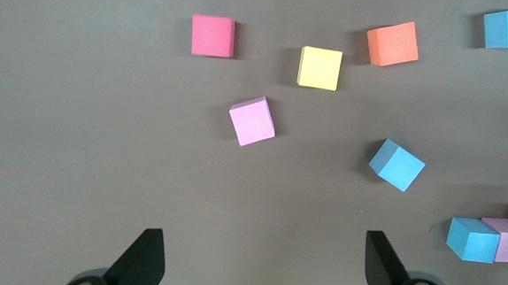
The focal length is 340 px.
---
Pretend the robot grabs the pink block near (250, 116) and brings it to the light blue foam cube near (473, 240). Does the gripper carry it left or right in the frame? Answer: right
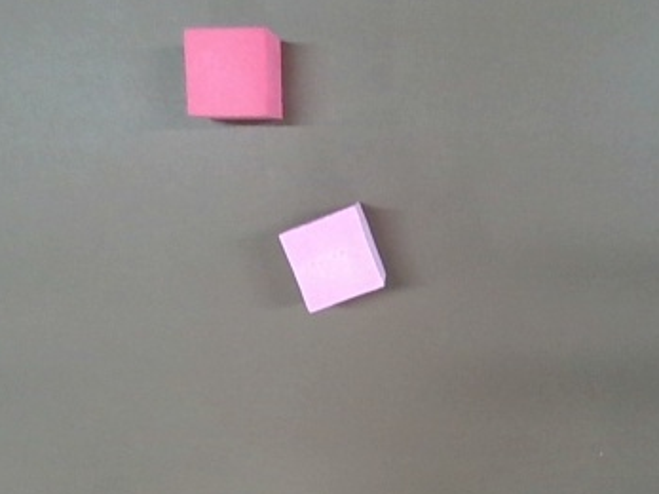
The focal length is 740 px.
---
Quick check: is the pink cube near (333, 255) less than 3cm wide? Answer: no
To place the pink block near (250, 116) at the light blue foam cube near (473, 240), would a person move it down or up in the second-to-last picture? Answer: down
